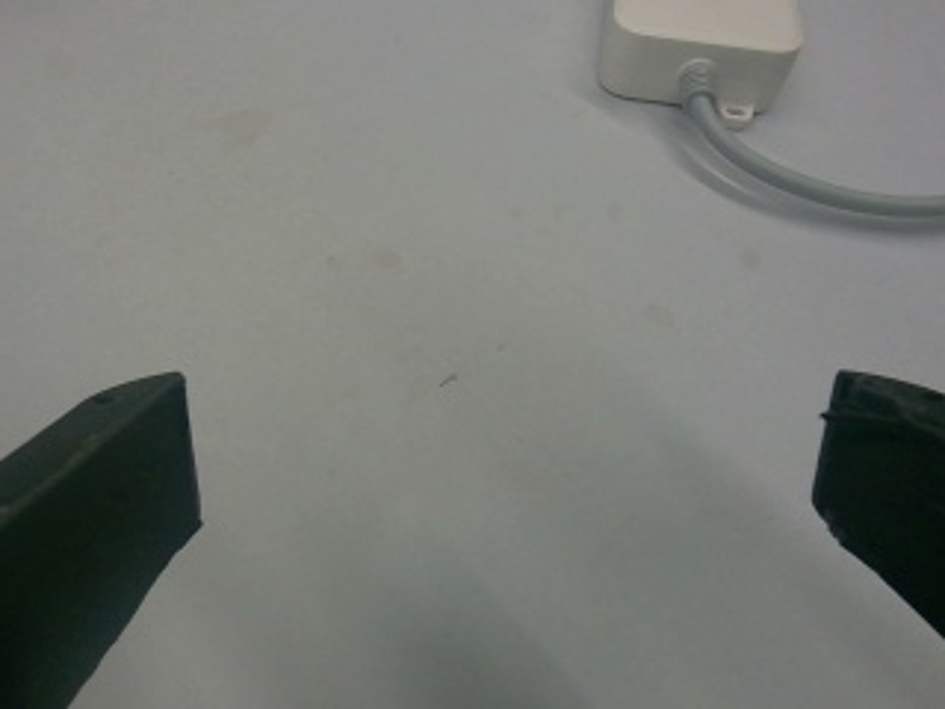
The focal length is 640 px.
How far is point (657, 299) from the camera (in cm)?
20.5
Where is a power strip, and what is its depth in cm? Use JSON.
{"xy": [662, 33], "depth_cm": 23.6}
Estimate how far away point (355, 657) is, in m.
0.149
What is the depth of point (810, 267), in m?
0.214
